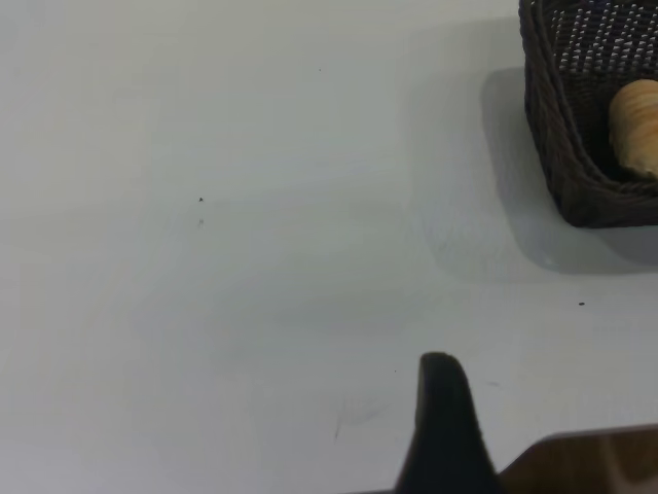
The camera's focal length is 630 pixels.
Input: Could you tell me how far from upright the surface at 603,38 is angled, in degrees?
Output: about 21°
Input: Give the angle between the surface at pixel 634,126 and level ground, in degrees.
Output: about 53°
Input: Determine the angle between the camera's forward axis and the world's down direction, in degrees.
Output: about 28°
